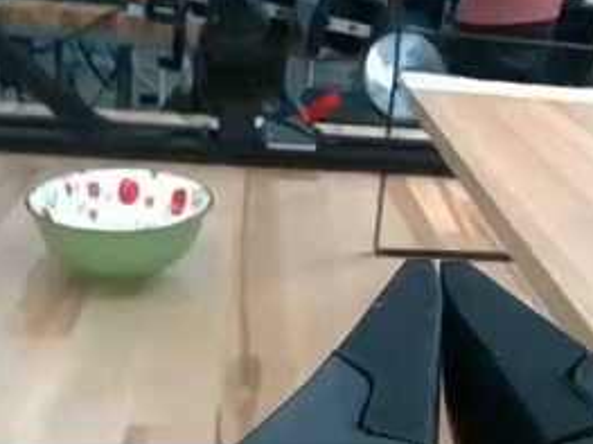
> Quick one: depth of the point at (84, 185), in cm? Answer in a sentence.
The picture puts the point at (84, 185) at a depth of 55.5 cm.
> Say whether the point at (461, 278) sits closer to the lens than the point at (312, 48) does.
yep
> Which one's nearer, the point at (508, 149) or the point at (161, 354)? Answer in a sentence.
In this photo, of the point at (508, 149) and the point at (161, 354), the one closer to the camera is the point at (508, 149).
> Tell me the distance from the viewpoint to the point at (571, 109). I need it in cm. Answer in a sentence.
From the viewpoint of this photo, the point at (571, 109) is 46.5 cm away.
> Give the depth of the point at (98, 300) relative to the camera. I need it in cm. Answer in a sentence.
Relative to the camera, the point at (98, 300) sits at a depth of 49.5 cm.
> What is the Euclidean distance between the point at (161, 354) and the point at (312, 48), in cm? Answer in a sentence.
The point at (161, 354) and the point at (312, 48) are 26.8 cm apart.
